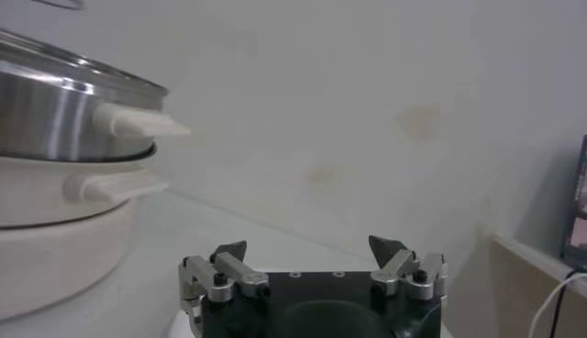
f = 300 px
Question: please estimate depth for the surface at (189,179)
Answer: 25.0 in

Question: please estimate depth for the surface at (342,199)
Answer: 25.1 in

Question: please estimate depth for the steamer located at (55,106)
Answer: 8.4 in

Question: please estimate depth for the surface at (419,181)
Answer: 24.7 in

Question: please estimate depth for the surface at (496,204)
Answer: 25.0 in

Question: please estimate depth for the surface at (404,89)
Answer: 23.4 in

